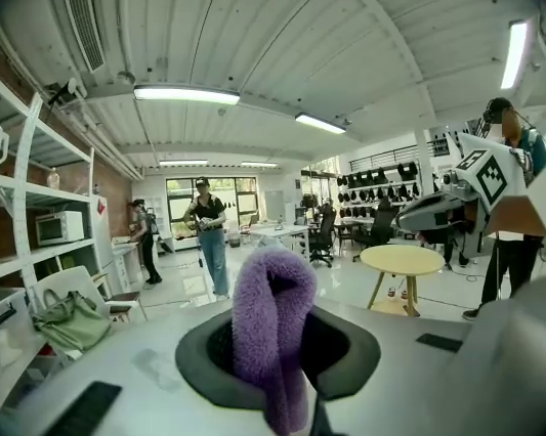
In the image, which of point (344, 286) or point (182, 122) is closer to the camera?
point (344, 286)

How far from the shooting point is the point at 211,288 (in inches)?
86.76

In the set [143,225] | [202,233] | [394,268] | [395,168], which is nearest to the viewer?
[394,268]

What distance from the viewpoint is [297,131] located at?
3.31 meters

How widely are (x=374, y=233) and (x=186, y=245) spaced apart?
528.5 cm

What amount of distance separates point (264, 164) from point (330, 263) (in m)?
3.48

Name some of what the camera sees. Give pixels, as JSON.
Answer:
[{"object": "cloth", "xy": [269, 310]}]

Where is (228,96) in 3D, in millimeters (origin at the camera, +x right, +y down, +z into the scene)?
(-512, -1428, 1505)

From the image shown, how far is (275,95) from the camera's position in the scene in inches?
80.32

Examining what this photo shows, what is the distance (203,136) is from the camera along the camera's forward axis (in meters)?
3.03

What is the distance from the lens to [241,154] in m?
3.87

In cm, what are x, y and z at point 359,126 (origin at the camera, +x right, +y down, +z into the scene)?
(198.9, -212.0, 301.1)

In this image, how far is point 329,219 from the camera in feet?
9.09

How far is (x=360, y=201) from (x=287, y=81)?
2.99 meters

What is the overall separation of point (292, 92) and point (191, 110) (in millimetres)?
1649

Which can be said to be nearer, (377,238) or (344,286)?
(344,286)

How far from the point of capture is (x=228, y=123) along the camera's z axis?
8.824 feet

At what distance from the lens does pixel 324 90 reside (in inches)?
75.85
